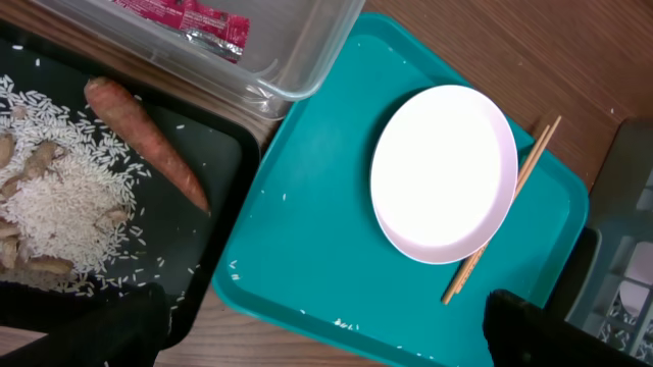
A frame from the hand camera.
Find the depth of the surface at (589,108). Answer: 42.9 centimetres
How far away from the viewer does the surface at (284,251) sit? Answer: 31.6 centimetres
What is the depth value of the surface at (379,184)? Answer: 33.6 centimetres
Tell me how much more distant the surface at (584,54) is than the surface at (84,16). Answer: 17.4 centimetres
